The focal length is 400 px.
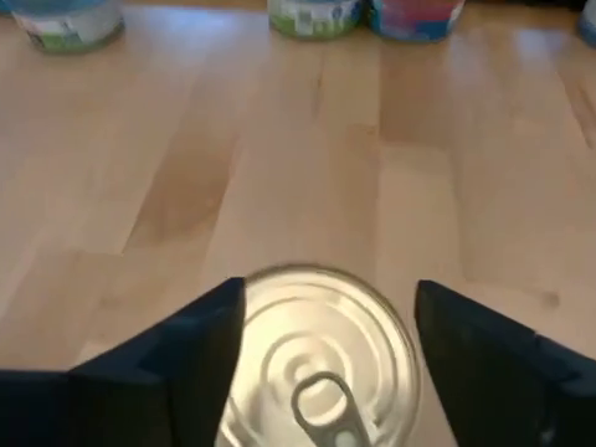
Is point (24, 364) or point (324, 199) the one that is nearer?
point (24, 364)

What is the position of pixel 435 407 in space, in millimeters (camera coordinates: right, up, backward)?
(60, -80, -175)

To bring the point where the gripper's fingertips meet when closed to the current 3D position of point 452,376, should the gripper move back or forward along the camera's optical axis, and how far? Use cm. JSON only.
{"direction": "back", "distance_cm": 2.5}

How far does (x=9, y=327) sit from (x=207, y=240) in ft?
0.343

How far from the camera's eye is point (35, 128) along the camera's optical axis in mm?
271

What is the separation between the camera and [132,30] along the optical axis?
33.9 cm

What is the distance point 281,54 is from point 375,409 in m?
0.267

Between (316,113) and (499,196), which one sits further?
(316,113)

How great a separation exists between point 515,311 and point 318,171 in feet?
0.435

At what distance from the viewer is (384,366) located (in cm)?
18.4

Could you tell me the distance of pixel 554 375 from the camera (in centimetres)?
5.8

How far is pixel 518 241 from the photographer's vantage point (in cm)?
22.5

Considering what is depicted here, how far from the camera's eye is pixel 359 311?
0.199m

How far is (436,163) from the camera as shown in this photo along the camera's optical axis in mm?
258

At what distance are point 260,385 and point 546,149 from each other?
0.235 metres

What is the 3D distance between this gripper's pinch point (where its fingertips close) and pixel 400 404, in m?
0.096

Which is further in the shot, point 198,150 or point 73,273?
point 198,150

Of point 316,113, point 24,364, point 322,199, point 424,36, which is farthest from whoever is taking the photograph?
point 424,36

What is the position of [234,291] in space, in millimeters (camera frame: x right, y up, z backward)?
(-15, -16, -94)

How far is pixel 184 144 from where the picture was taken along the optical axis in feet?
0.866

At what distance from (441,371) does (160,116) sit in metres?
0.254

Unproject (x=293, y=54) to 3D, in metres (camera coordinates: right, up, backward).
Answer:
(-0.004, 0.136, -0.323)

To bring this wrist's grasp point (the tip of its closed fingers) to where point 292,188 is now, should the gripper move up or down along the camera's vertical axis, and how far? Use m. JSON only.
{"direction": "up", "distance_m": 0.041}

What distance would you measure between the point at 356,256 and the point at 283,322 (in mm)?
54

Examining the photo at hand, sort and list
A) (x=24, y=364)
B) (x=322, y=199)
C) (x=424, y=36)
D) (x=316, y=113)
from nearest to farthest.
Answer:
1. (x=24, y=364)
2. (x=322, y=199)
3. (x=316, y=113)
4. (x=424, y=36)

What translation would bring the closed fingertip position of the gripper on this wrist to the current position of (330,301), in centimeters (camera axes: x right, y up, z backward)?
(0.8, -1.9, -9.3)

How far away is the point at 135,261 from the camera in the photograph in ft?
0.701
